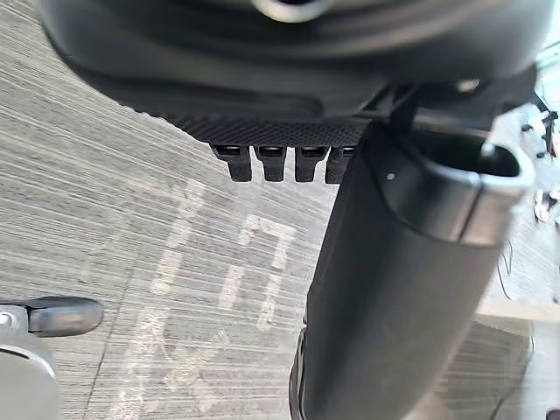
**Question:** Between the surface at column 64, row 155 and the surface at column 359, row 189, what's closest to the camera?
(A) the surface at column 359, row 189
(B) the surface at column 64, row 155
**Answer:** (A) the surface at column 359, row 189

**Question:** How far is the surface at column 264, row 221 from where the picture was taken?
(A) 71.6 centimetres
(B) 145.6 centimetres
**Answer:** (A) 71.6 centimetres

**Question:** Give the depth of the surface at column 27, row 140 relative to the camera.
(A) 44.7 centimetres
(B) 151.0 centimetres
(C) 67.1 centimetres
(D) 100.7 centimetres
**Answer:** (A) 44.7 centimetres

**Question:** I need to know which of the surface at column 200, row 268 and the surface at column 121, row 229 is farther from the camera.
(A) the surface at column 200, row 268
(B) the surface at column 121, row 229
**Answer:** (A) the surface at column 200, row 268

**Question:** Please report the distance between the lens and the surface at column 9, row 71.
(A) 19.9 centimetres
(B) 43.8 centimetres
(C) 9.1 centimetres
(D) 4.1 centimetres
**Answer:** (B) 43.8 centimetres

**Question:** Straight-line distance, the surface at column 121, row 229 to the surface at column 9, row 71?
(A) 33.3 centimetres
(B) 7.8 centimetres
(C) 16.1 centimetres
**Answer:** (A) 33.3 centimetres

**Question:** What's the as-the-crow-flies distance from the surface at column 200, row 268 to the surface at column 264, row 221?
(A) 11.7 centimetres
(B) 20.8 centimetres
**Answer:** (B) 20.8 centimetres

